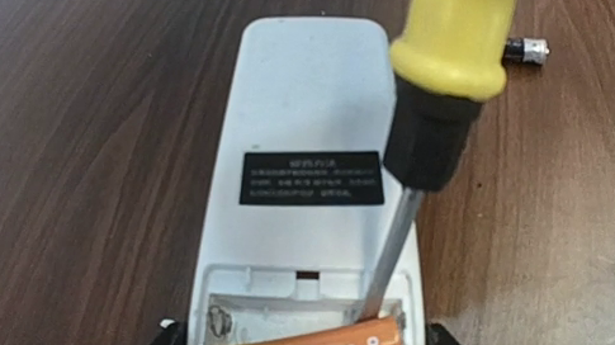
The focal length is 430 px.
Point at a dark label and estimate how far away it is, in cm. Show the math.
Location: (277, 179)
Edges: (242, 178), (381, 178)
Size in pixels = 381 - 242 = 139 px
Actual size ≈ 3.6 cm
Depth = focal length * actual size / size in pixels = 430 * 3.6 / 139 = 11.1 cm
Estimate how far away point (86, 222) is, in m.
0.16
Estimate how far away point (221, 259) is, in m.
0.10
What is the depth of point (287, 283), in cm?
9.3
